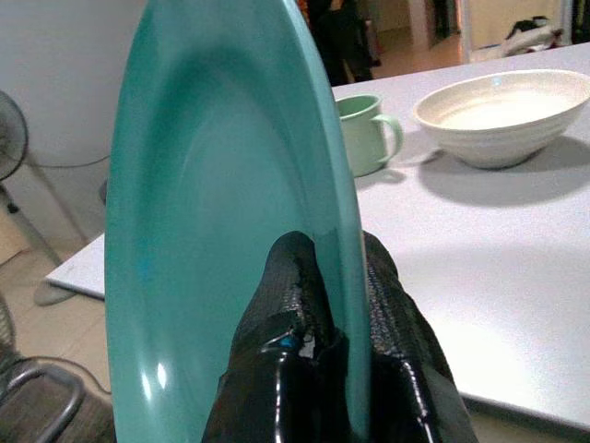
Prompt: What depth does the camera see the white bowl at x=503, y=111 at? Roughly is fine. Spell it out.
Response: forty-two centimetres

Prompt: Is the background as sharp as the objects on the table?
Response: No, the background looks blurrier than the objects on the table.

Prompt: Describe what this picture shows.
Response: A black gripper holds a teal-green plate on its edge beside a white table with a light green mug and a whitish bowl on it.

